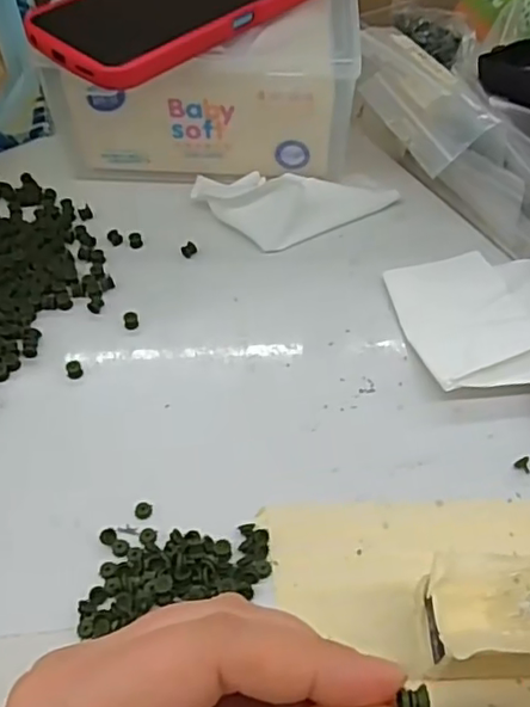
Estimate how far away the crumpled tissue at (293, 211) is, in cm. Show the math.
Endpoints: (191, 188), (394, 202)
True span ≈ 11.9 cm
Span in pixels = √((394 − 191)² + (202 − 188)²) = 203 px
Focal length ≈ 670 px
Depth = focal length × true span ÷ span in pixels = 670 × 11.9 ÷ 203 = 39.3 cm
